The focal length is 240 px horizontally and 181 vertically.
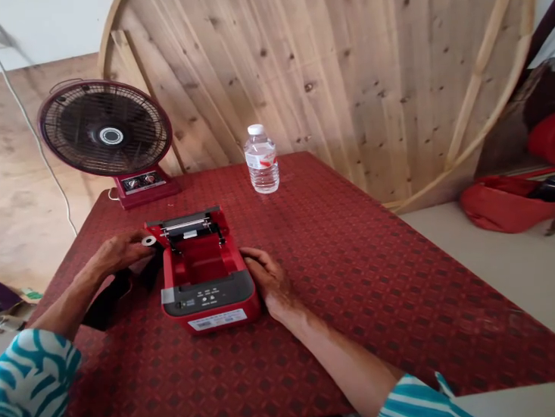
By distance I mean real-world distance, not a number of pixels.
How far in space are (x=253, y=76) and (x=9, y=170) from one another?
967mm

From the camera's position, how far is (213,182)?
27.39 inches

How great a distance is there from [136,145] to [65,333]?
526 millimetres

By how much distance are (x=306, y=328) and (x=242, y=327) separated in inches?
3.77

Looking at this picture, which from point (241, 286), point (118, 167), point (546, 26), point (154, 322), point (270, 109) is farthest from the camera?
point (546, 26)

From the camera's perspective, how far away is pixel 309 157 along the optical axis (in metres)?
0.782

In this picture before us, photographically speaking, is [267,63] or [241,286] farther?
[267,63]

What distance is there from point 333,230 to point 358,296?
16.1 cm

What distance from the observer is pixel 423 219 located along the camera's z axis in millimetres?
1698

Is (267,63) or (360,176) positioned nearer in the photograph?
(267,63)

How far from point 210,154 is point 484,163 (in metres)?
1.831

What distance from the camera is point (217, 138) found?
2.724 ft

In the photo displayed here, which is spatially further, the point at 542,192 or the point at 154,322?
the point at 542,192

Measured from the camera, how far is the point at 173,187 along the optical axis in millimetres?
671

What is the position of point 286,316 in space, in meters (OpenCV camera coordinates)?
(0.005, 0.182, 0.343)

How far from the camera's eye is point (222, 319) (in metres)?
0.321

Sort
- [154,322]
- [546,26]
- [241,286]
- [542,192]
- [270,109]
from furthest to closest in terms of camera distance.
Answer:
[542,192], [546,26], [270,109], [154,322], [241,286]

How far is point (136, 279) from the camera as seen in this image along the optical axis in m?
0.413

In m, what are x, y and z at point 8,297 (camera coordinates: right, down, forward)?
(-1.340, 0.602, 0.974)

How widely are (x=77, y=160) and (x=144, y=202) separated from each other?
0.759ft

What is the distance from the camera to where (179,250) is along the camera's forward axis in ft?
1.336

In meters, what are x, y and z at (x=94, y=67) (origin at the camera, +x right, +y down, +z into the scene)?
(-0.521, -0.540, 0.554)

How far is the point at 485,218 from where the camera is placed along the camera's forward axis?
58.35 inches
